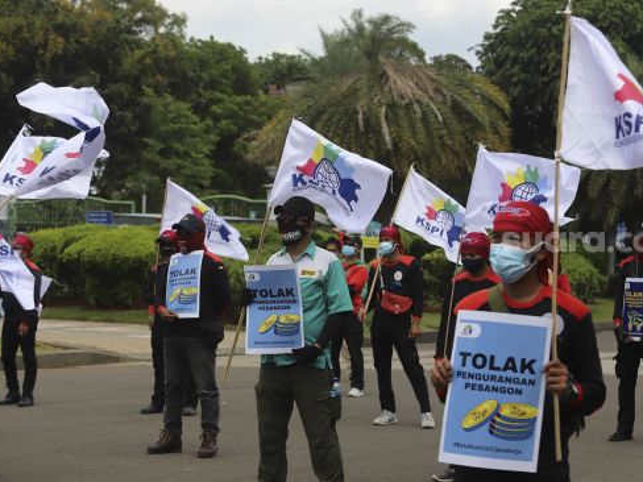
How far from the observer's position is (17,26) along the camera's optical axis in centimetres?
5021

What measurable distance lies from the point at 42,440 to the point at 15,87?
44.7 metres

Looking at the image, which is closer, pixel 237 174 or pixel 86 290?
pixel 86 290

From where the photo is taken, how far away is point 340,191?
10611 mm

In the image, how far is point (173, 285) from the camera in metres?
9.96

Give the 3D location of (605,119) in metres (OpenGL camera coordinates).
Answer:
(1.28, 0.55, -5.87)

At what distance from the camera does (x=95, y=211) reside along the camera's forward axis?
30437mm

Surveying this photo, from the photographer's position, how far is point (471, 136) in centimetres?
2974

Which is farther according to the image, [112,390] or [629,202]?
[629,202]

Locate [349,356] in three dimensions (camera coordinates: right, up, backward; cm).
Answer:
(32, -132, -1482)

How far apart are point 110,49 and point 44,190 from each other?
4454 cm

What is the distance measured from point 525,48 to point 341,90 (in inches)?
534

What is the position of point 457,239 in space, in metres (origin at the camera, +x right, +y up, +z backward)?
(1.48, 0.02, -14.17)

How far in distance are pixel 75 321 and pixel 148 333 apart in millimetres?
3021

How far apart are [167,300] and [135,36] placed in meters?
46.3

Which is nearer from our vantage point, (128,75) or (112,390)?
(112,390)

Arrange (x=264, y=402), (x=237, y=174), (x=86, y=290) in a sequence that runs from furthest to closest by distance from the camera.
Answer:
1. (x=237, y=174)
2. (x=86, y=290)
3. (x=264, y=402)

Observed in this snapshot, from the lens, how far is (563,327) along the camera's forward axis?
488 cm

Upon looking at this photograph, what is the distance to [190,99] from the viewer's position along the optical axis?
59195 millimetres

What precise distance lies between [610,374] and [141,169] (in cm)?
3712

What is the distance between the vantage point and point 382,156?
28723 millimetres

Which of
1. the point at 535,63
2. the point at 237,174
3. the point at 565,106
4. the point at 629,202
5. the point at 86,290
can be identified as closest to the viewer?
the point at 565,106

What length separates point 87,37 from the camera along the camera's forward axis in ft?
168
